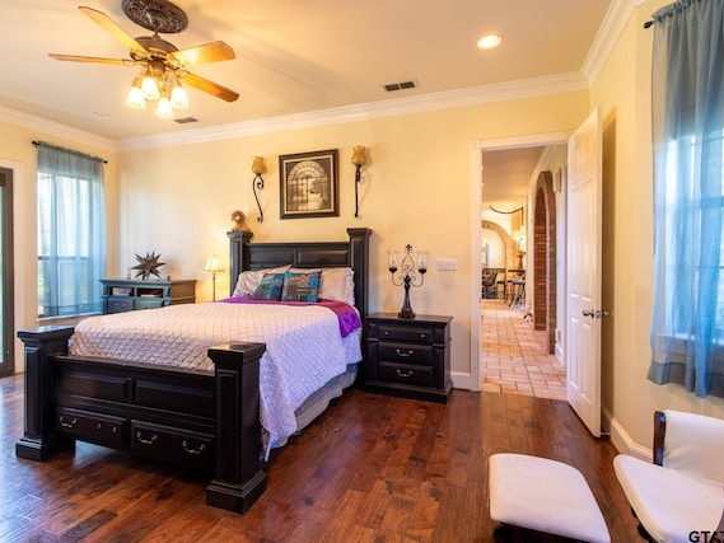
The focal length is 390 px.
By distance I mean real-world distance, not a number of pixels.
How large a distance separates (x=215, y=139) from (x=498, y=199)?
821 centimetres

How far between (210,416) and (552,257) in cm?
529

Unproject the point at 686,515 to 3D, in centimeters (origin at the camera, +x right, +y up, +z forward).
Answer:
(106, -80, 132)

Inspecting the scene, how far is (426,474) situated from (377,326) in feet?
5.23

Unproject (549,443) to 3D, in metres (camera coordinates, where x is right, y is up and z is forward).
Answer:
(1.28, -1.18, 2.74)

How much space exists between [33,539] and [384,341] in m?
2.68

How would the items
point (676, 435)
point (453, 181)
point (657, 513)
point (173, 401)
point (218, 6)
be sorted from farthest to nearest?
point (453, 181) > point (218, 6) > point (173, 401) > point (676, 435) > point (657, 513)

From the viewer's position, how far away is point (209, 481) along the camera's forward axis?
216 cm

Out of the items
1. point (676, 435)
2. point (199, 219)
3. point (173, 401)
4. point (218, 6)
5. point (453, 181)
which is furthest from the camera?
point (199, 219)

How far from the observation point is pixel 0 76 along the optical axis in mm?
3328

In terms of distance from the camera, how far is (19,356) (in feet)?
13.8

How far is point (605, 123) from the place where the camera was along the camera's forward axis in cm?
301

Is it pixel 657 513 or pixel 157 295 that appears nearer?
pixel 657 513

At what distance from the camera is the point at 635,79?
2.42m

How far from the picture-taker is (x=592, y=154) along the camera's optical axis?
2.86 m

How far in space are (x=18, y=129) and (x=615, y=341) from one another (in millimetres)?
6157

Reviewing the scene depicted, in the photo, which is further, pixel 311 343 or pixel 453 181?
pixel 453 181

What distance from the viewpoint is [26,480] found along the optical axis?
2.10 metres

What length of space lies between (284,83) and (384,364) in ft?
9.10

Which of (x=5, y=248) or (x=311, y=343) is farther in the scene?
(x=5, y=248)

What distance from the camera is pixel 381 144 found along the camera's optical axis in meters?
4.11

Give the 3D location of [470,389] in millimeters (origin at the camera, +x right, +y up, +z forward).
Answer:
(1053, -1160, 3851)

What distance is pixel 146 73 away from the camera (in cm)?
243
